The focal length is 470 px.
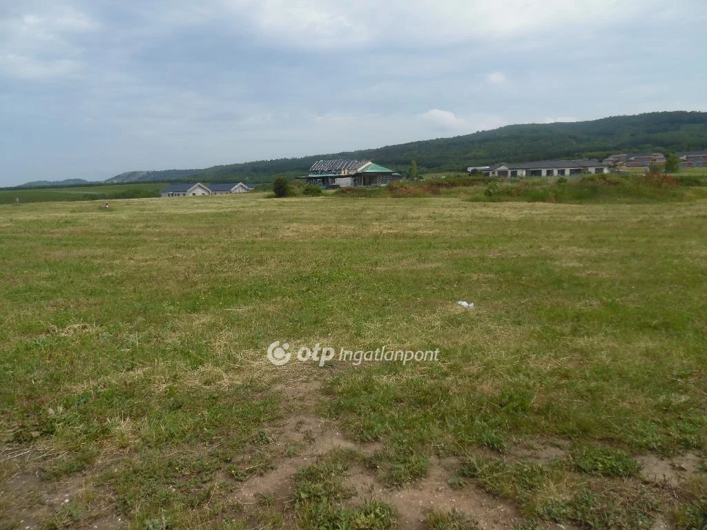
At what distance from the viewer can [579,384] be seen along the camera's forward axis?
5004mm

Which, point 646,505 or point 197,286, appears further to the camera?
point 197,286

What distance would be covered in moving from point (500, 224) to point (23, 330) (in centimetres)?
1696

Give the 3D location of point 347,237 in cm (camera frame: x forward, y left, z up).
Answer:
(1698, 21, 98)

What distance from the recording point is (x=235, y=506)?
3.35 m

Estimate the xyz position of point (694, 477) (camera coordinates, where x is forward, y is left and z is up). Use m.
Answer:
(3.52, -2.54, -1.58)

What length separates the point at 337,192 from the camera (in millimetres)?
49688

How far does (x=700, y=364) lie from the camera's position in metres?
5.43

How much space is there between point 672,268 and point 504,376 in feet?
24.9

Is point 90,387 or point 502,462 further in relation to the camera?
point 90,387

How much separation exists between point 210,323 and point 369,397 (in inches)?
138

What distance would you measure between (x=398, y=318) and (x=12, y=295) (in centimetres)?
765

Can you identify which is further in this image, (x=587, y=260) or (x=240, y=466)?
(x=587, y=260)

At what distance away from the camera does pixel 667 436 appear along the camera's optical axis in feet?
13.3

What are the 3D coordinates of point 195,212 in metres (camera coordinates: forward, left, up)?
(29.52, 9.91, 3.26)

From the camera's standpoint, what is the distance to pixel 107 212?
105ft

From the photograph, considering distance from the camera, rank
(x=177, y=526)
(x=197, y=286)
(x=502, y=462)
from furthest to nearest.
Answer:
(x=197, y=286), (x=502, y=462), (x=177, y=526)

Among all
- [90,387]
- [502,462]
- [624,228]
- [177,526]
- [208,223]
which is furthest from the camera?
[208,223]

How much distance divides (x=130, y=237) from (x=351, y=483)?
1737cm

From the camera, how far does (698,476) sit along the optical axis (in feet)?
11.6

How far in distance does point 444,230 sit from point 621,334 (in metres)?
11.9

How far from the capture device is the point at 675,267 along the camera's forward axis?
34.7 ft

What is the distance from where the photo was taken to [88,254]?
14.0 meters
